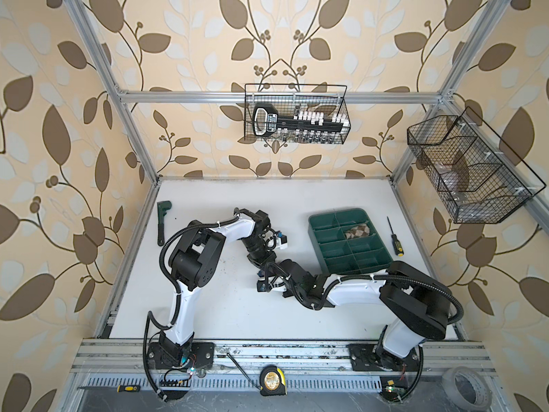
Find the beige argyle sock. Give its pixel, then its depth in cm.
(361, 230), 96.0 cm
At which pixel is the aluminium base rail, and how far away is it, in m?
(240, 366), 0.732 m
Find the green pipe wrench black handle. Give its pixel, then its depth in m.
(162, 205), 1.107 m
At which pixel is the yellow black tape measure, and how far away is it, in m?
(271, 376), 0.691 m
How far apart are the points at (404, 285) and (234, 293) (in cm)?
55.3
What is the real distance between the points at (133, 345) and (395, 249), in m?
0.965
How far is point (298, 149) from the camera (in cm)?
112.9
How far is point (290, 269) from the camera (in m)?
0.680
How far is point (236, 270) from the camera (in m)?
0.931
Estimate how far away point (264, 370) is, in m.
0.703
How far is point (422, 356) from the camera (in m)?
0.712
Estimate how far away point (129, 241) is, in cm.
106.9
